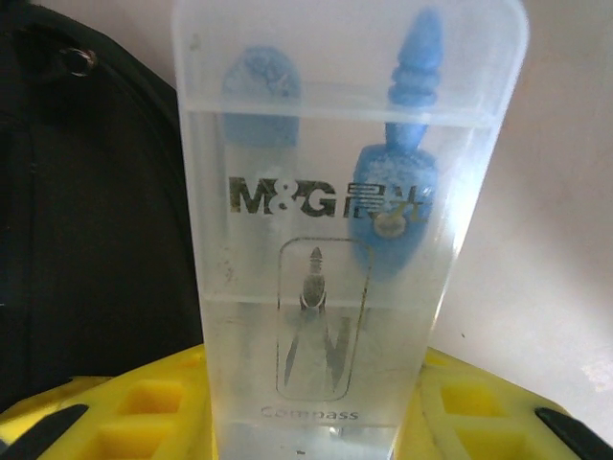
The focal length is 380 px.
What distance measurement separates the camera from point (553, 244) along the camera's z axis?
0.546 ft

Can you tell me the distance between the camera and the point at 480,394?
68mm

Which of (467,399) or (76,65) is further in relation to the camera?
(76,65)

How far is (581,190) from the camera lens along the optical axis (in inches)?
6.31

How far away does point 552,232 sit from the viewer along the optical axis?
0.166 meters

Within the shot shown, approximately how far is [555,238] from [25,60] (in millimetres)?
264

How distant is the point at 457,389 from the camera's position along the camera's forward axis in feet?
0.231

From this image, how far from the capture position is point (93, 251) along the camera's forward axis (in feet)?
0.651

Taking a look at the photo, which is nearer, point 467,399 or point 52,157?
point 467,399

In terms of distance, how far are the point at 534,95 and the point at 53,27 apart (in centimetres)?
21.9

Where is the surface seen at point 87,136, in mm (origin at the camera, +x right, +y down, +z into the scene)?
(-108, -47, 186)

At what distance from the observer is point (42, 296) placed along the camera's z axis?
0.695 feet

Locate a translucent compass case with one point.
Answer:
(345, 240)

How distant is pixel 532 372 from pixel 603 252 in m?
0.063

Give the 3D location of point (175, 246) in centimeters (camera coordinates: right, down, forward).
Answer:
(-6.4, 0.8, 18.6)

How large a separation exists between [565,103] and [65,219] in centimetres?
24.7

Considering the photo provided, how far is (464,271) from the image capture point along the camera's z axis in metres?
0.180

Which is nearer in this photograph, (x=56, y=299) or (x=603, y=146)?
(x=603, y=146)
